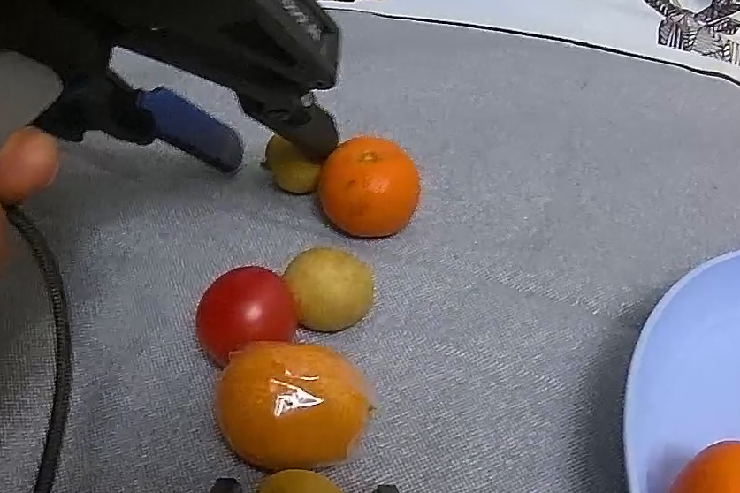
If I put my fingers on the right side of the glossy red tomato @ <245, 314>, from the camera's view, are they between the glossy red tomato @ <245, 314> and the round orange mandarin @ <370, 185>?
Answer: Yes
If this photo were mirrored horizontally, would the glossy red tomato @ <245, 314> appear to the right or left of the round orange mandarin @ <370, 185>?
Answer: Right
